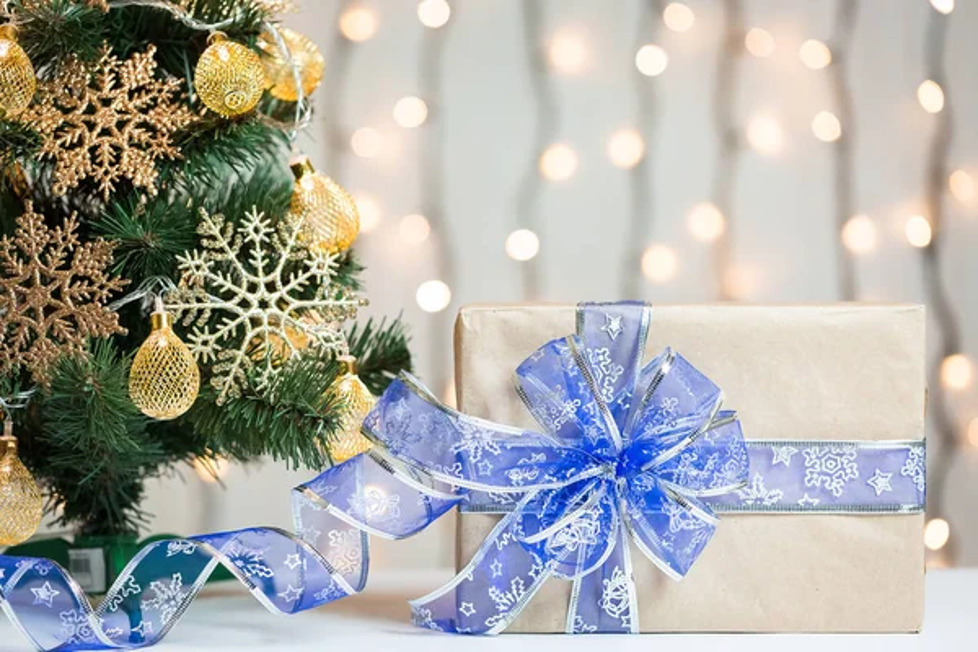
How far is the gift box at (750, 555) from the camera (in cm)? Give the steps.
Opposite edges: (454, 523), (925, 520)
Real size: about 25.5 cm
Apparent size = sqrt((925 - 454)^2 + (523 - 520)^2) = 471 px
Focal length: about 2280 px
Distance from the camera = focal length * real size / apparent size = 2280 * 25.5 / 471 = 123.4 cm
